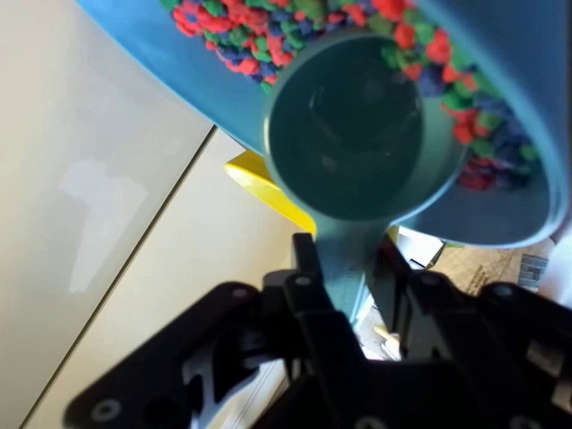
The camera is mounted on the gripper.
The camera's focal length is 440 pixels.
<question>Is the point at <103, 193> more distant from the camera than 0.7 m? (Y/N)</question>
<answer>Y</answer>
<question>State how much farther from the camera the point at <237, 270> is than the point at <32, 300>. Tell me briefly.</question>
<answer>0.39 m.</answer>
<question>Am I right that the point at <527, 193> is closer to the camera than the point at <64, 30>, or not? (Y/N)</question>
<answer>Y</answer>
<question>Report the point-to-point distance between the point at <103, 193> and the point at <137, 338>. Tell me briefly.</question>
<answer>Roughly 0.68 m.</answer>
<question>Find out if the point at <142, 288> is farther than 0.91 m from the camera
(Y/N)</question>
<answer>Y</answer>
